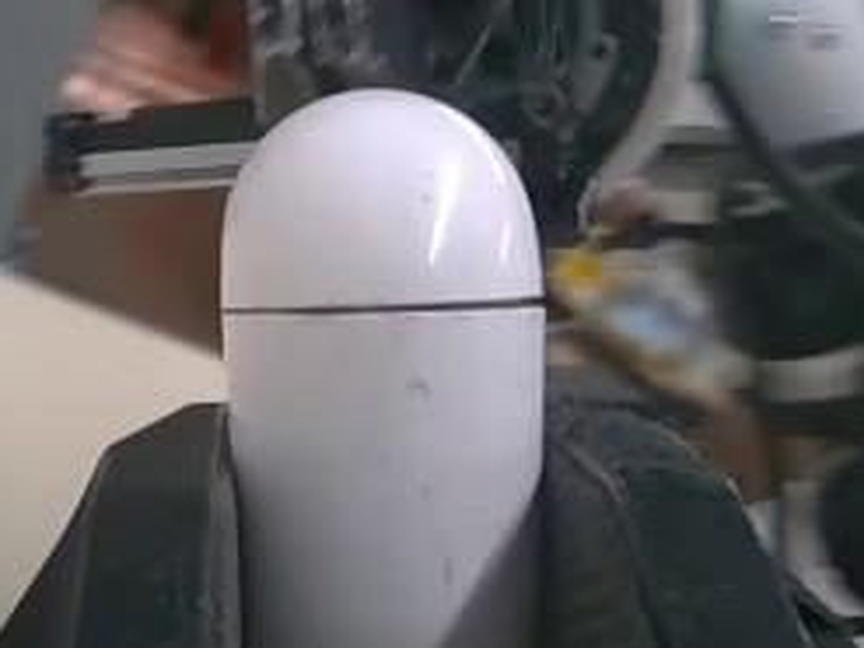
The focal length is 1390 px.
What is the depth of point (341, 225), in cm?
8.4
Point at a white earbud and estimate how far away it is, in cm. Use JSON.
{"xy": [379, 264], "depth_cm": 8.3}
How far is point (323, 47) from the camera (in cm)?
14.2
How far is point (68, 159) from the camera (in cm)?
21.0
